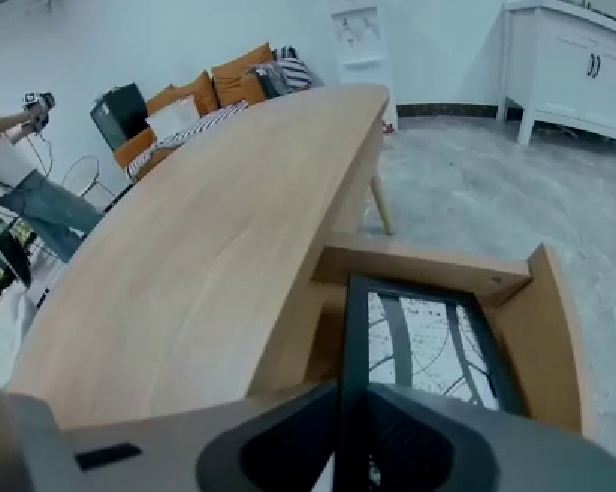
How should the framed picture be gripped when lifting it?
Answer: Gently, by the edges of its frame.
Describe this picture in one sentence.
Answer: A gripper is at a light wooden table with an open drawer holding a dark-framed picture, in a room with a couch, a white cabinet and a person off to the left.
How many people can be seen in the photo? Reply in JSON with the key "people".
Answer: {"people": 1}
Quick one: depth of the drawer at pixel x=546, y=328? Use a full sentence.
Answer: The camera sees the drawer at pixel x=546, y=328 at a depth of 95 mm.
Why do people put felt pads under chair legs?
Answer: Felt pads help keep the chair from scratching the floor and make it quieter to move.
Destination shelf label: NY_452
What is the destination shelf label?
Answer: NY_452
